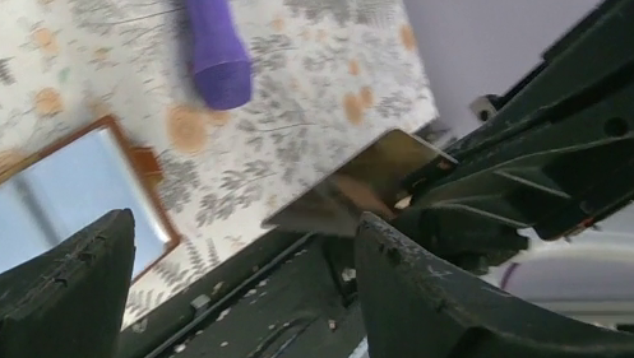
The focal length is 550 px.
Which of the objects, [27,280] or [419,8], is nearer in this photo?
[27,280]

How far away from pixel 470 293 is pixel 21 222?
27.7 cm

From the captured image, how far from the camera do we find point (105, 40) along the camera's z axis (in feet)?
1.22

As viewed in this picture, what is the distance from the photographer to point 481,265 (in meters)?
0.54

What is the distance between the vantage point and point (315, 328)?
1.666 feet

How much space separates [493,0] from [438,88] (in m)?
0.14

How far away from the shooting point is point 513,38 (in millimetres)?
774

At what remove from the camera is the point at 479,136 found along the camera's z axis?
0.23 m

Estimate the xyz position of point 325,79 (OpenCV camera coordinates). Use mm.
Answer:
(8, -109, 601)

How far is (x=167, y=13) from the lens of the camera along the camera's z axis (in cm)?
42.4

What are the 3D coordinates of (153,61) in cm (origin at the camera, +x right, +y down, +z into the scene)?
(-12.5, -9.0, 40.5)

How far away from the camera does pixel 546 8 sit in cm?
74.2

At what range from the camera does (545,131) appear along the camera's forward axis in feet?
0.73

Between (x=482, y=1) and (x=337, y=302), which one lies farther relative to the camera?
(x=482, y=1)

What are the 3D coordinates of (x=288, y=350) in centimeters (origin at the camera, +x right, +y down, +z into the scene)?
(-2.5, 14.6, 47.3)

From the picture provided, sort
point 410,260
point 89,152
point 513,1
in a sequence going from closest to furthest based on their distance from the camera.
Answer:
point 410,260
point 89,152
point 513,1

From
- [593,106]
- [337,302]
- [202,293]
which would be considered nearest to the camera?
[593,106]

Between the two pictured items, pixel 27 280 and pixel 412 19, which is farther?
pixel 412 19

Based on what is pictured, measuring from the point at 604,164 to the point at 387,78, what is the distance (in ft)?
1.65

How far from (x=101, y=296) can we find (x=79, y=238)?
0.043 ft

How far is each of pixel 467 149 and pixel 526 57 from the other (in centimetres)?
61.2

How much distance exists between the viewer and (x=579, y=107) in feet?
0.76

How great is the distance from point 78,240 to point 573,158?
0.20 meters
